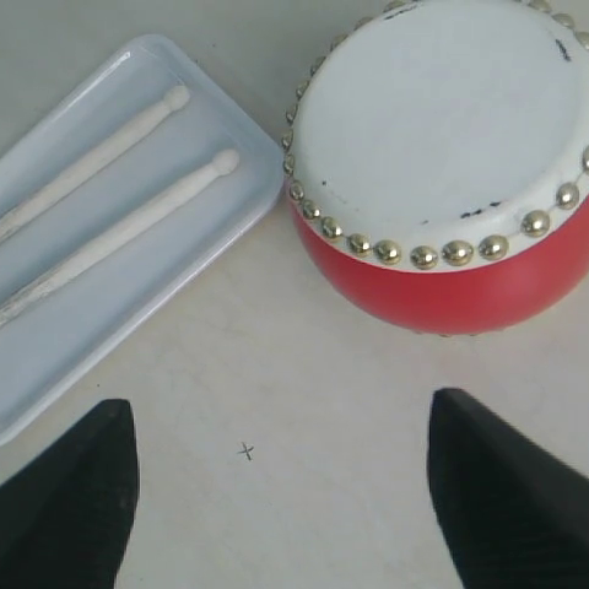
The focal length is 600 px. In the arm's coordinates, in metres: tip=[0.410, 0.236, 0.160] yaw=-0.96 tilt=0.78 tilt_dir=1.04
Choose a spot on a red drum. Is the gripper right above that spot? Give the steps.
Red drum: at (458, 166)
Going straight down, the gripper lands at: (416, 466)
Error right in the picture ≈ 0.035 m
Error up in the picture ≈ 0.096 m
Picture right, in the arm's axes = (cos(yaw), sin(yaw)) = (cos(-0.96), sin(-0.96)) = (0.574, -0.819)
Picture up, in the arm's axes = (-sin(yaw), cos(yaw)) = (0.819, 0.574)
Move = error right × picture right + error up × picture up = 0.035 × (0.574, -0.819) + 0.096 × (0.819, 0.574) = (0.099, 0.026) m
New position = tip + move = (0.410, 0.236) + (0.099, 0.026) = (0.509, 0.262) m
Length of the move = √(0.099² + 0.026²) = 0.102 m
Lined up (within 0.02 m)? 0.102 ≥ 0.02, so no
